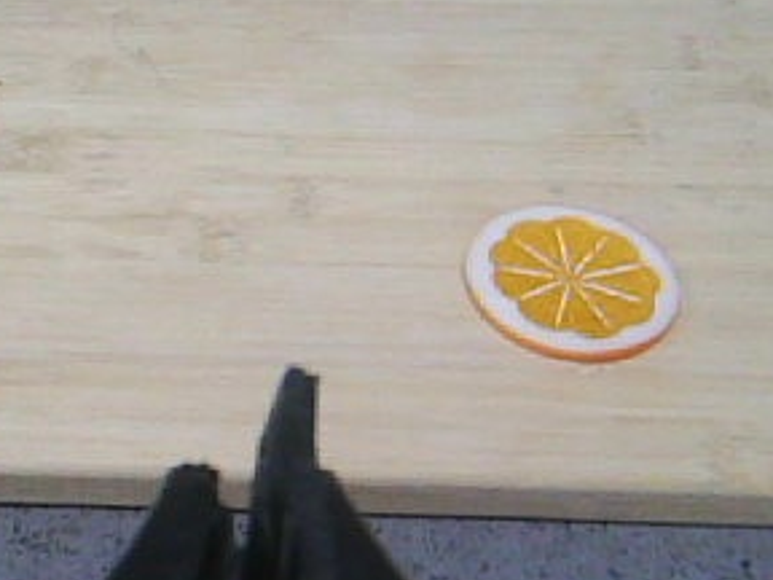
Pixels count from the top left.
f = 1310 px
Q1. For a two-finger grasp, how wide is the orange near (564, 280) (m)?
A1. 0.058 m

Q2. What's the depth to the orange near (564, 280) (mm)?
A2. 363 mm

